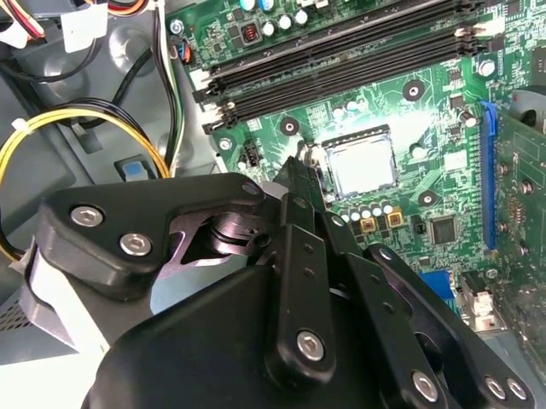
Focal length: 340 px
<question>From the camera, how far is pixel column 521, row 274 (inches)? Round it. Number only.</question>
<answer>8</answer>
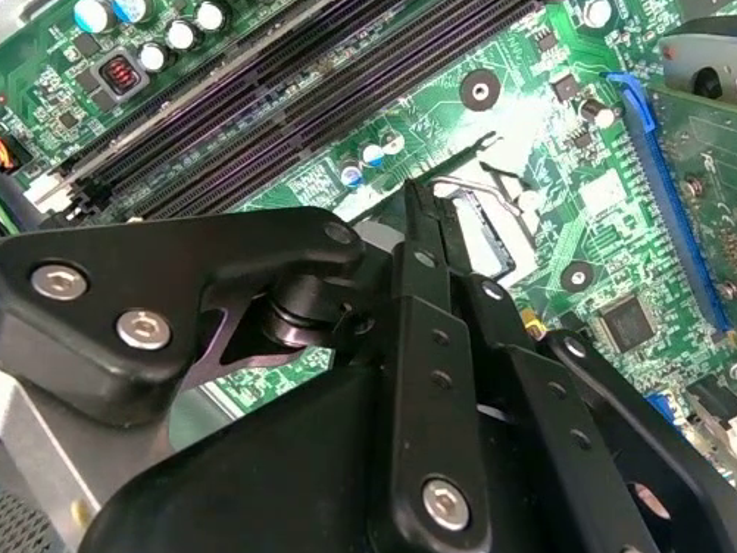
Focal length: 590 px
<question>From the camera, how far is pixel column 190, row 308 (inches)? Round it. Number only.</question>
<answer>3</answer>
